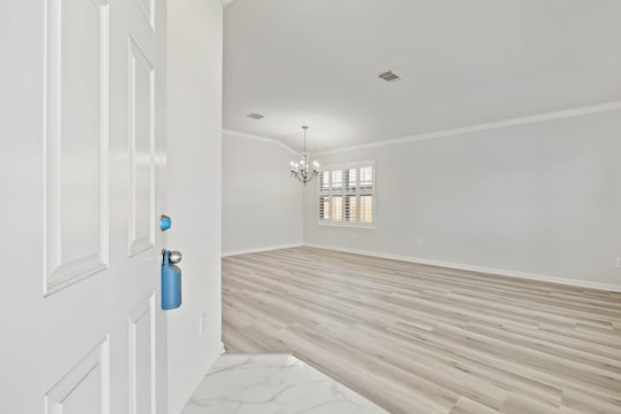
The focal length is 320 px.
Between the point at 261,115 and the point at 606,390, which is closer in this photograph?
the point at 606,390

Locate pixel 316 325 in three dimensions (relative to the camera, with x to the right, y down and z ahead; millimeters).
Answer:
(66, 1093, 2998)

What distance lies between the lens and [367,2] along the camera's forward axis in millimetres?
2432

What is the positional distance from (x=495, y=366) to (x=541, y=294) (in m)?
2.21

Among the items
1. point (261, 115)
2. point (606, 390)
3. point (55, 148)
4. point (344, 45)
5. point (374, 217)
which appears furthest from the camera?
point (374, 217)

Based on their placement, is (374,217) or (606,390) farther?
(374,217)

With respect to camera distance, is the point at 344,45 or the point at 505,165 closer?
the point at 344,45

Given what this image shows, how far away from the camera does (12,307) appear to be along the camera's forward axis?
447 mm

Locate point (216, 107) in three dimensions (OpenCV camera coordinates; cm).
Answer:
(-67, -72, 234)

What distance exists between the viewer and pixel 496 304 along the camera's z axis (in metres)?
3.41

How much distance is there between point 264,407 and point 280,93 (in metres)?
3.83

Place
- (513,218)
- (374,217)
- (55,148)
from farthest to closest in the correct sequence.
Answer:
(374,217)
(513,218)
(55,148)

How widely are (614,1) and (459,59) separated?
49.2 inches

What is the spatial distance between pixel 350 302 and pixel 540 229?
9.81ft

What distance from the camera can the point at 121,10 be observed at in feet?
2.63

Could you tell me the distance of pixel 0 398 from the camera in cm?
43

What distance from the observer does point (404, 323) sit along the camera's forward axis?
2.94m

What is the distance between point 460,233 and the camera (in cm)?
522

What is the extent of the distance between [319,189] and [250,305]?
4.68 metres

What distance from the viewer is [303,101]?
4.80 m

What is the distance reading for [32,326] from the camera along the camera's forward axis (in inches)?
19.3

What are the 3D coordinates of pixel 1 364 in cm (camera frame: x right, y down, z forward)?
(-38, 19, 43)

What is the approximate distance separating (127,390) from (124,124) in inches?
26.7
